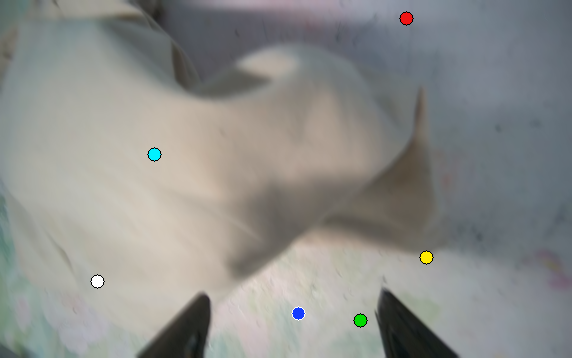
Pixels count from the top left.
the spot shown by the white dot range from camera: 14.4 centimeters.
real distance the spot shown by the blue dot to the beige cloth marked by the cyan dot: 15.9 centimeters.
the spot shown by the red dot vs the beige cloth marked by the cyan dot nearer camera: The beige cloth marked by the cyan dot.
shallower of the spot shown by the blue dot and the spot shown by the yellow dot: The spot shown by the yellow dot.
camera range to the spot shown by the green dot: 16.2 centimeters.
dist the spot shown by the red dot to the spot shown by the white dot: 28.9 centimeters.
